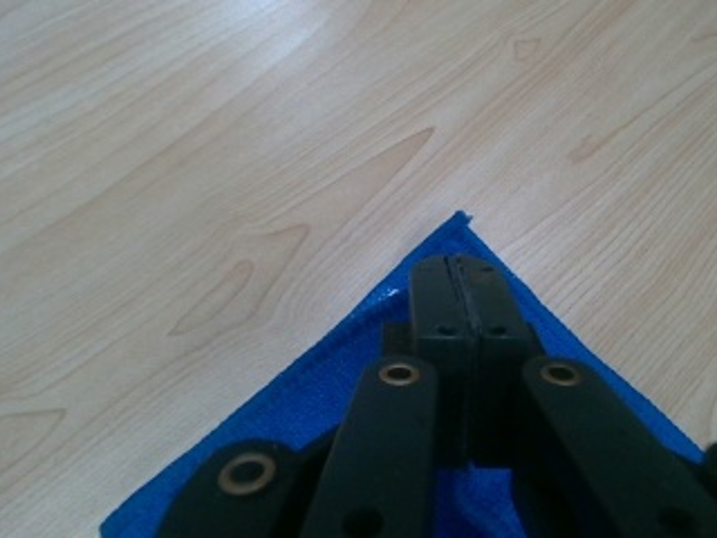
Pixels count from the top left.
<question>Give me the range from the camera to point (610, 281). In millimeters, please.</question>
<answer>182 millimeters</answer>
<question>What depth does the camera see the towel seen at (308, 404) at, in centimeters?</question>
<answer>15.6 centimeters</answer>
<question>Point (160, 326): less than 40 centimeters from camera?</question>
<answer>Yes</answer>
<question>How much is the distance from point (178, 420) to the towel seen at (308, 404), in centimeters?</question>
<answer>4.1 centimeters</answer>
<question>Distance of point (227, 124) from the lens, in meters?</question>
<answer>0.209 meters</answer>
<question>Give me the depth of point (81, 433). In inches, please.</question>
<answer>6.2 inches</answer>
